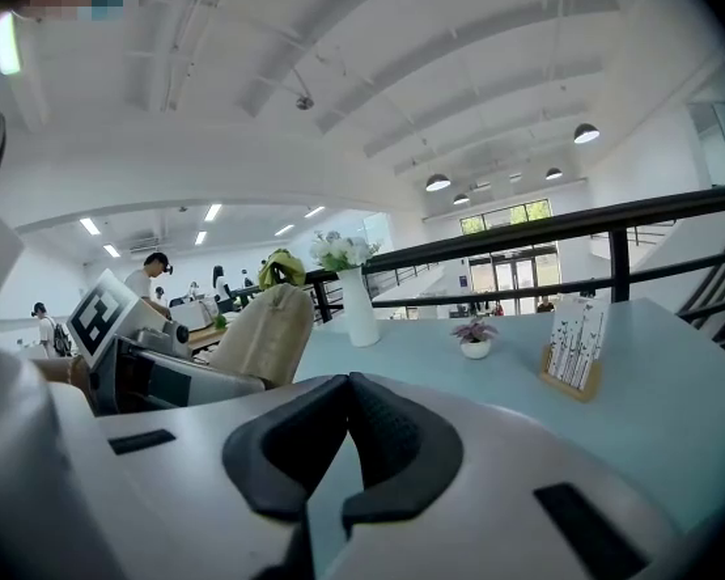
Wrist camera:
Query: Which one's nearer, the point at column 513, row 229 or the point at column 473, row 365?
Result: The point at column 473, row 365
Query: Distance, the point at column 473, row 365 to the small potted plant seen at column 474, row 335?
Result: About 6 cm
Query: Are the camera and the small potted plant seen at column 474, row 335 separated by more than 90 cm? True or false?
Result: False
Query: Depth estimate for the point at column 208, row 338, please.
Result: About 126 cm
